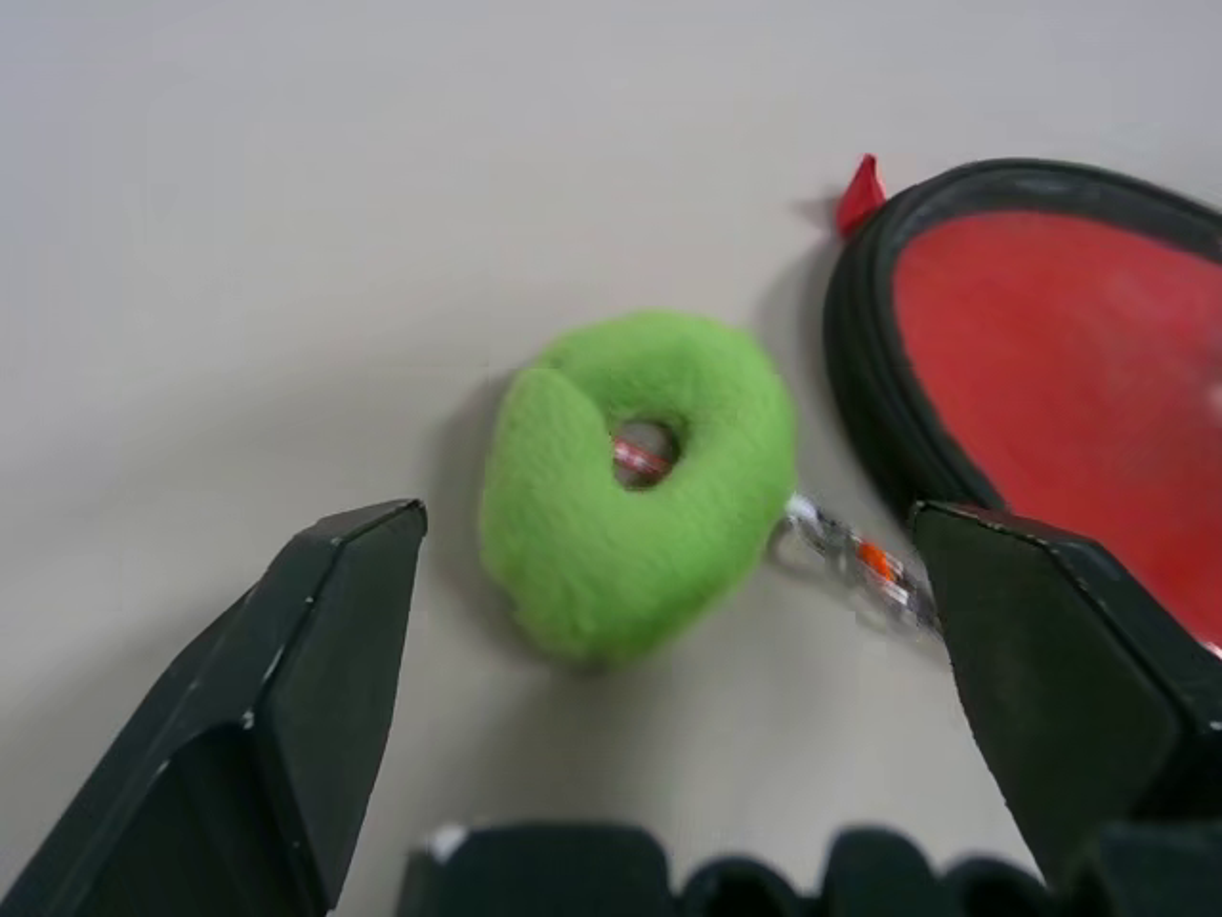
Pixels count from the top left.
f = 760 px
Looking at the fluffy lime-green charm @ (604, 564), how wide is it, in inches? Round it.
~2 in.
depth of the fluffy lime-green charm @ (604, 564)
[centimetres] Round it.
~12 cm.
